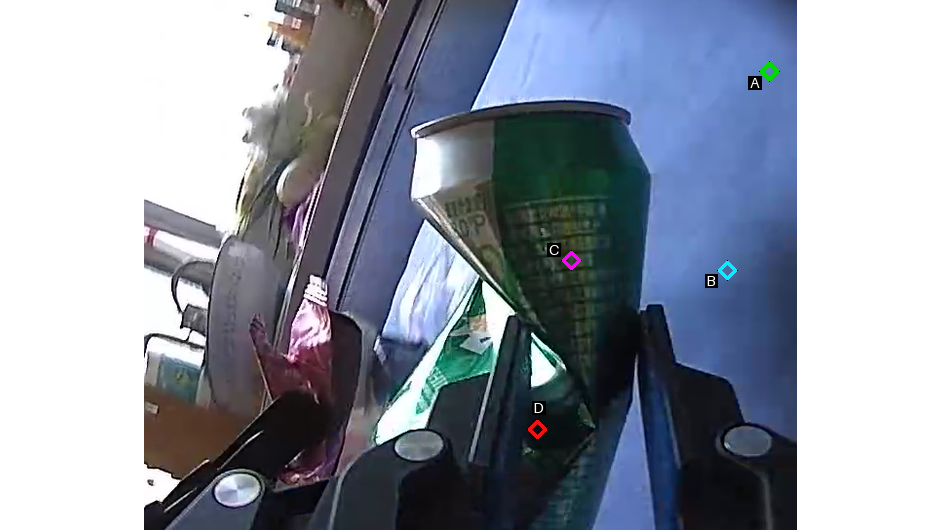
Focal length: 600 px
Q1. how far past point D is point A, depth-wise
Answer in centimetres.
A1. Around 2.1 centimetres deeper.

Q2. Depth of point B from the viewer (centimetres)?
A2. Close to 15.6 centimetres.

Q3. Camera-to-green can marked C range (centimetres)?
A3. Its depth is about 12.4 centimetres.

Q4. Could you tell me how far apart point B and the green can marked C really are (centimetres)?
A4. Roughly 5.9 centimetres in a straight line.

